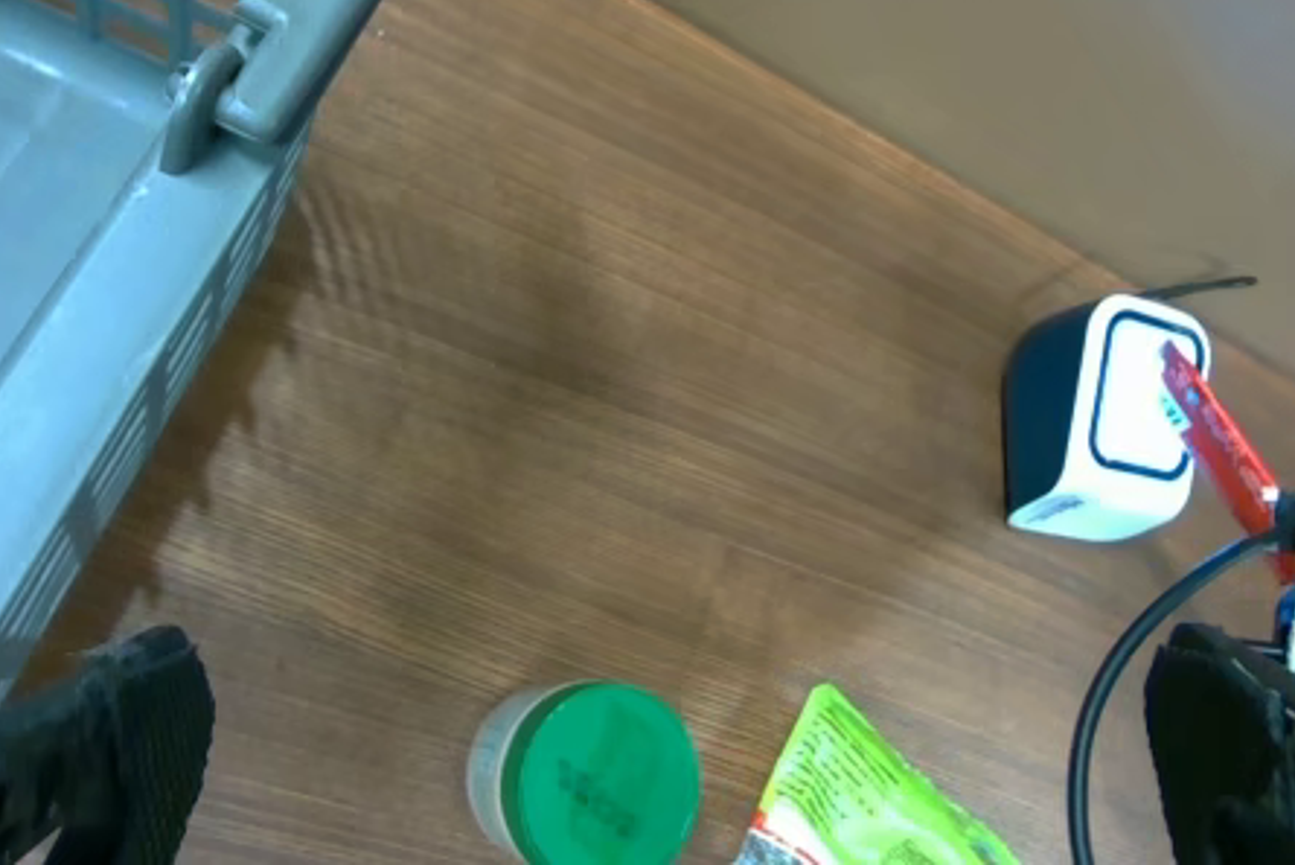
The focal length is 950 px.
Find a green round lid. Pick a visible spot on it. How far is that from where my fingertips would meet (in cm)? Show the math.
Where the fingertips would meet: at (673, 678), depth: about 9.5 cm
Green round lid: at (600, 779), depth: about 31.9 cm
Forward = object depth - fingertip depth = 31.9 - 9.5 = 22.4 cm
Right of the fingertips: about -2.7 cm
Down from the fingertips: about 11.4 cm
Straight-line distance = sqrt(forward^2 + right^2 + down^2) = sqrt(22.4^2 + (-2.7)^2 + 11.4^2) = 25.3 cm
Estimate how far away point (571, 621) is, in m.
0.416
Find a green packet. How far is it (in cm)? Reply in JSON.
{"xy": [851, 808], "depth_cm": 41.4}
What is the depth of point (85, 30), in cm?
37.8
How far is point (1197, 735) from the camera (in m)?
0.086
